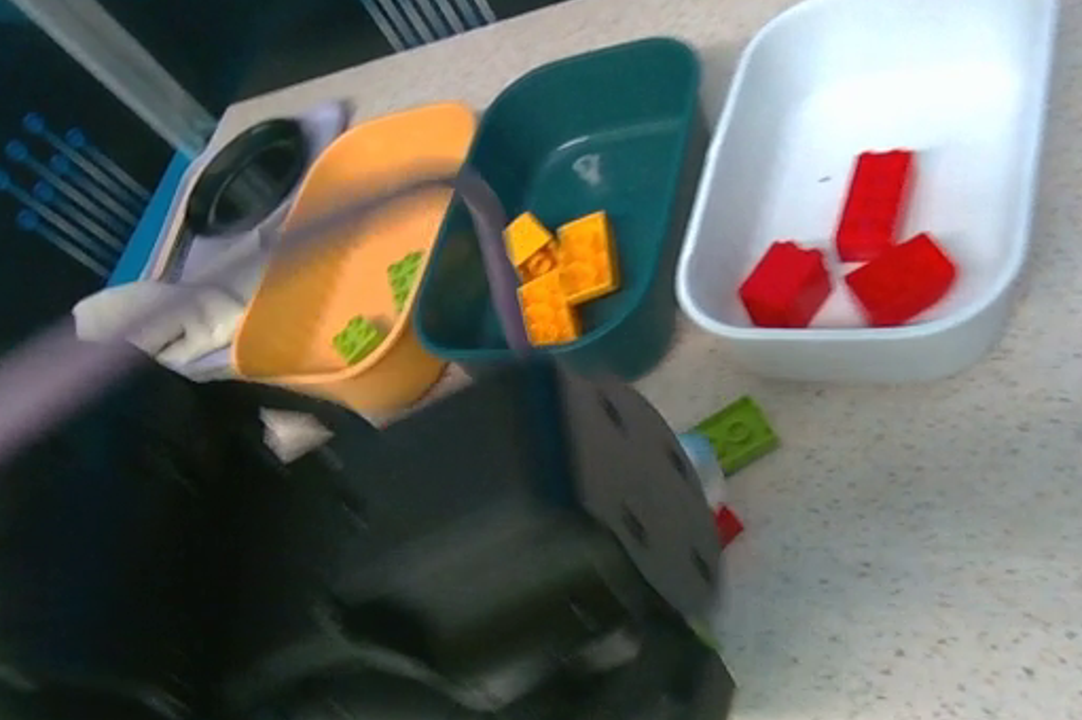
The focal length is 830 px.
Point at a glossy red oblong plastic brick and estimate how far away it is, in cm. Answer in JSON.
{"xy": [884, 174], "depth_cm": 45.9}
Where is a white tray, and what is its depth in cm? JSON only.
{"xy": [926, 60], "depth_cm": 49.0}
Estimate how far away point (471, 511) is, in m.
0.145
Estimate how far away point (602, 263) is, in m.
0.524
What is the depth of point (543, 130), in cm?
60.4
